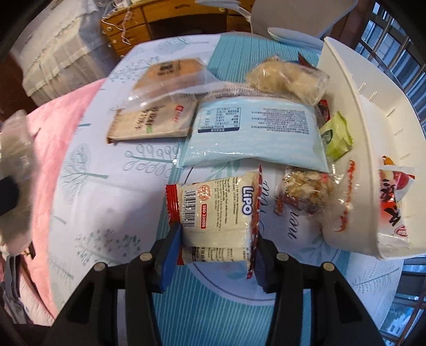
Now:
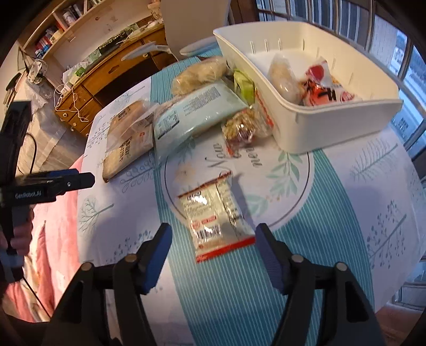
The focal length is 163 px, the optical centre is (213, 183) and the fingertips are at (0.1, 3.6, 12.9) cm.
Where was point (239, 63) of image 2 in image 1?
[345, 105]
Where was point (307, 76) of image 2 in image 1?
[393, 179]
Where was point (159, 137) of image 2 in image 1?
[200, 130]
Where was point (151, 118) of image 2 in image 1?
[201, 96]
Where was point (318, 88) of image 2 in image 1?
[392, 201]
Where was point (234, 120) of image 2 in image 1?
[306, 179]
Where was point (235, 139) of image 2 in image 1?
[294, 200]
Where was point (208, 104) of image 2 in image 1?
[288, 135]
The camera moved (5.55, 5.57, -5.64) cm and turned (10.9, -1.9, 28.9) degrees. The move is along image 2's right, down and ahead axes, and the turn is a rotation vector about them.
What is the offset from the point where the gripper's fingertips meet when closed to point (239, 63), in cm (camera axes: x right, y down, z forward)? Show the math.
Match in image 1: (345, 105)
Lens distortion: too large to triangulate
Estimated depth: about 18.8 cm
Right of the camera: about 3.7 cm
Down from the camera: about -17.5 cm
Offset = (right, down, depth) - fingertips = (3.7, -17.5, 18.8) - (0.1, 3.6, 12.9) = (3.6, -21.1, 5.9) cm
If I closed now, would that point be between the fingertips? no
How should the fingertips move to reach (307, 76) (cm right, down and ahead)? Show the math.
Match in image 1: (393, 179)
Lens distortion: too large to triangulate
Estimated depth: about 14.4 cm
Right of the camera: about 11.6 cm
Down from the camera: about -13.2 cm
Offset = (right, down, depth) - fingertips = (11.6, -13.2, 14.4) - (0.1, 3.6, 12.9) = (11.5, -16.8, 1.5) cm
If I closed now, would that point be between the fingertips? no
